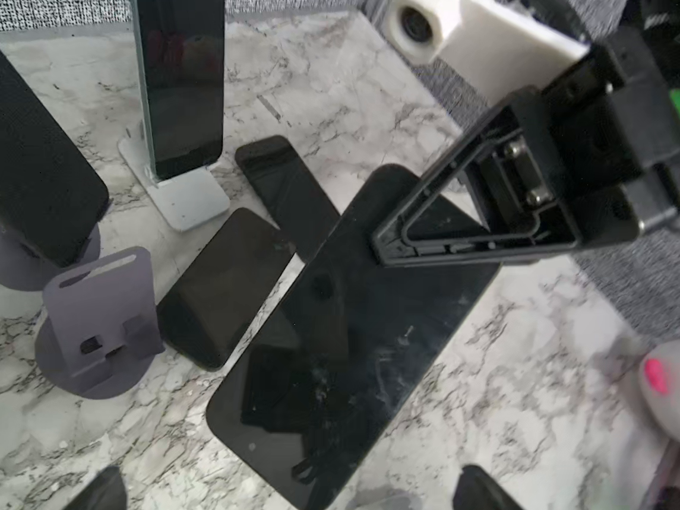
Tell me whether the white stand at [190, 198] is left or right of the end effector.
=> left
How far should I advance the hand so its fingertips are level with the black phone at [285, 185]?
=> about 35.8 centimetres
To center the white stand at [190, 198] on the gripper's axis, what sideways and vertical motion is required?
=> left 8.9 centimetres; down 3.2 centimetres
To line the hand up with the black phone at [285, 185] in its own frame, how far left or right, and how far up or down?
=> right 0.3 centimetres; down 3.5 centimetres
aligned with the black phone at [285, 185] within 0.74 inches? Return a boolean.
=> false
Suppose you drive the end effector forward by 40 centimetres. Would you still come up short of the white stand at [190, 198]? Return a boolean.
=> false
